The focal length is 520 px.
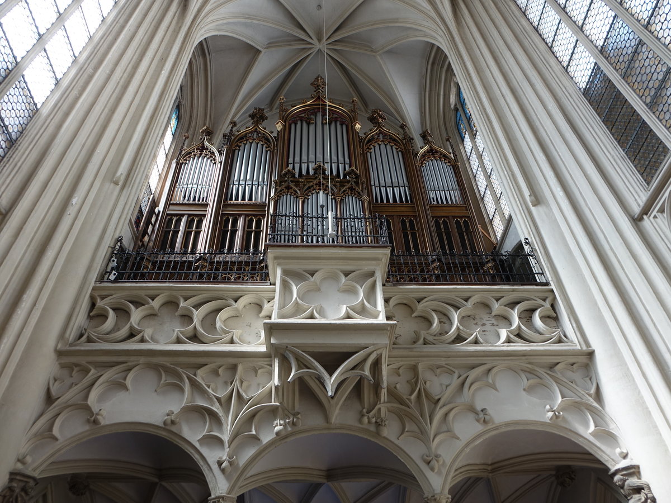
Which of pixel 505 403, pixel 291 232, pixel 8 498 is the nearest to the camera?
pixel 8 498

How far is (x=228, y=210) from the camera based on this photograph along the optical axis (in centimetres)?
922

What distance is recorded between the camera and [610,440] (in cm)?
493

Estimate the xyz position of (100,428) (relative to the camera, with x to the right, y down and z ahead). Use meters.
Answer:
(-2.21, 1.67, 4.93)

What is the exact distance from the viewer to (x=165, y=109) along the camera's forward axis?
25.7ft

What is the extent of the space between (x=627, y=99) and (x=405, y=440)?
4.41m

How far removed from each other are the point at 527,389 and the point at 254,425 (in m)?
2.80

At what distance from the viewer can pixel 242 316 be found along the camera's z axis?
19.7 ft

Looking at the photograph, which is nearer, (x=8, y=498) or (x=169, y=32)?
(x=8, y=498)

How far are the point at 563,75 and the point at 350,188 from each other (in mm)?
3677

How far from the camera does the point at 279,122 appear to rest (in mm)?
11375

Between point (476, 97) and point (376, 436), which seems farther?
point (476, 97)

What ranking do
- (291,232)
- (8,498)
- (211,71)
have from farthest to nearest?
(211,71), (291,232), (8,498)

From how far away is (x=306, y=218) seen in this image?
788cm

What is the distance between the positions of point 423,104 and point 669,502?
11.1 m

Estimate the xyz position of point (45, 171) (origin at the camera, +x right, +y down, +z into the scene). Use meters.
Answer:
(-2.97, -0.82, 5.36)

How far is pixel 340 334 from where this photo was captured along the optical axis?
519cm

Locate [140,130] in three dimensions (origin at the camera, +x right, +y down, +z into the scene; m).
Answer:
(-2.67, -1.66, 7.18)

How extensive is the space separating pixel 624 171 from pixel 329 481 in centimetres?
483

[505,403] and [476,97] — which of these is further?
[476,97]

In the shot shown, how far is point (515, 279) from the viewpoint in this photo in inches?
315

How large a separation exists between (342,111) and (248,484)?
8.60 m

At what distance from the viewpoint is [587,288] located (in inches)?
226
